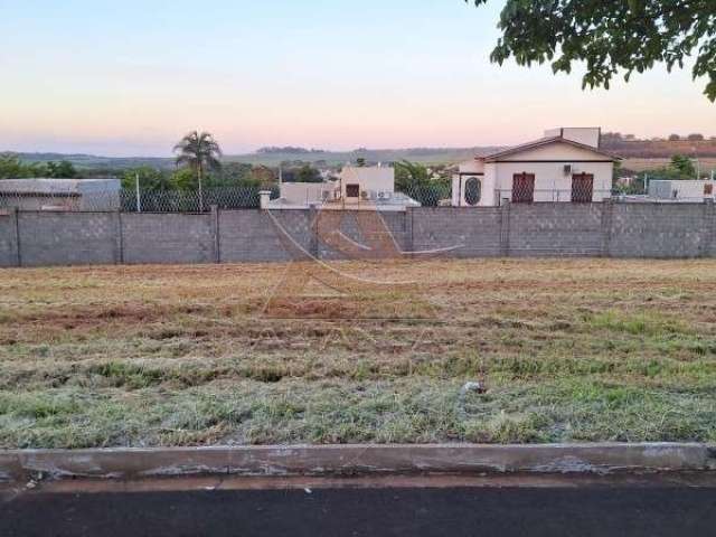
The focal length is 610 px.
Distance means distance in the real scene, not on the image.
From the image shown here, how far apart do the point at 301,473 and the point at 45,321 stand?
5.38 metres

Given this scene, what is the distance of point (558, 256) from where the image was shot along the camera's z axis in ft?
53.2

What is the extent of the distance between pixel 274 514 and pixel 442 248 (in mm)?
13028

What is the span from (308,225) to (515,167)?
17.0m

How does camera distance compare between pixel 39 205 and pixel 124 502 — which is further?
pixel 39 205

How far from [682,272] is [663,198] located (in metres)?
17.2

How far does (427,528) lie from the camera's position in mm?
3195

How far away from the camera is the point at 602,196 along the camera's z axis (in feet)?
90.8

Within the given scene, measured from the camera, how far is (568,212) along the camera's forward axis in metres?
16.2

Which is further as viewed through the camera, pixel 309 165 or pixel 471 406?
pixel 309 165

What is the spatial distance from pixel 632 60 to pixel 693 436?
114 inches

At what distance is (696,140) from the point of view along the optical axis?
151ft

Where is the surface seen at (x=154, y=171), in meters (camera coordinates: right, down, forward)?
(-11.39, -5.43, 34.22)

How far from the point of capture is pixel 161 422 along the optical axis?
14.0 feet

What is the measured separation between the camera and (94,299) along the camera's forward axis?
31.0 ft

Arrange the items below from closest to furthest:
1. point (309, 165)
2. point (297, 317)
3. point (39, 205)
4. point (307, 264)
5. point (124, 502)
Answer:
point (124, 502)
point (297, 317)
point (307, 264)
point (39, 205)
point (309, 165)

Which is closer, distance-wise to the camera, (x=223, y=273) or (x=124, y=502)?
(x=124, y=502)

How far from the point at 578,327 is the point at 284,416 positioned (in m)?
4.45

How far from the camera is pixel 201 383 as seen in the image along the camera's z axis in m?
5.25

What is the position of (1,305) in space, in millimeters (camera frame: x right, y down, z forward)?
(-5177, 545, 8859)

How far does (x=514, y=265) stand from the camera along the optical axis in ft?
47.1

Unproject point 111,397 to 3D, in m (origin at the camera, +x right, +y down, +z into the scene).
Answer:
(-1.94, 1.02, 4.80)

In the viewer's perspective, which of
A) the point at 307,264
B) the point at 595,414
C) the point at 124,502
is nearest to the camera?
the point at 124,502
